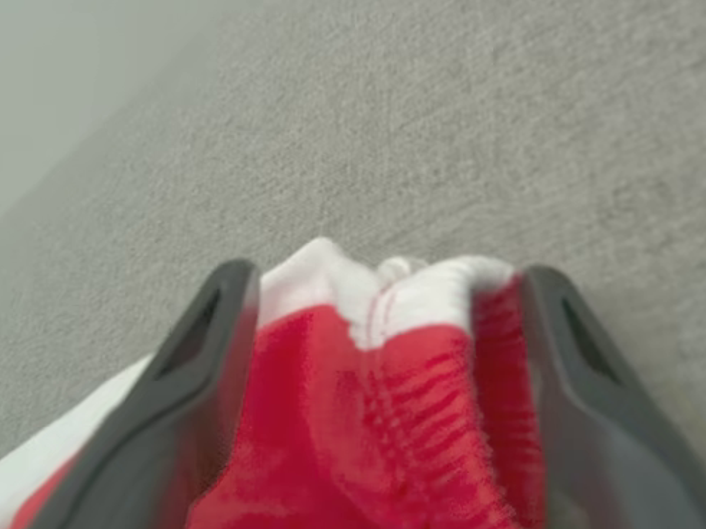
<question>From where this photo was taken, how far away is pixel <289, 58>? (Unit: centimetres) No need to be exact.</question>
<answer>23 cm</answer>
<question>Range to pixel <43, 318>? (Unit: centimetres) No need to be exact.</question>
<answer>29 cm</answer>
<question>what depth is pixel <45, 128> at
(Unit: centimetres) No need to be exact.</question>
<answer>84 cm</answer>
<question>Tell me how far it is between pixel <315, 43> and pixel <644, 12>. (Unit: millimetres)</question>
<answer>120 mm</answer>
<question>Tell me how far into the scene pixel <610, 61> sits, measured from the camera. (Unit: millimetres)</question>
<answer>126 mm</answer>
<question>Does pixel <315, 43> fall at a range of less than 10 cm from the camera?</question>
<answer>no</answer>
